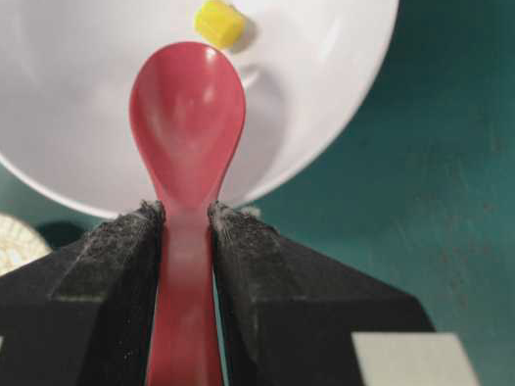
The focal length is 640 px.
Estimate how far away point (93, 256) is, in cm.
10.8
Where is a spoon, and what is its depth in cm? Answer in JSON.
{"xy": [187, 125], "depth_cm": 19.9}
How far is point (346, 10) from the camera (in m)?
0.212
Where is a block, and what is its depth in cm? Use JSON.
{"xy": [220, 23], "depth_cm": 23.9}
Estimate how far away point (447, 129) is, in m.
0.248
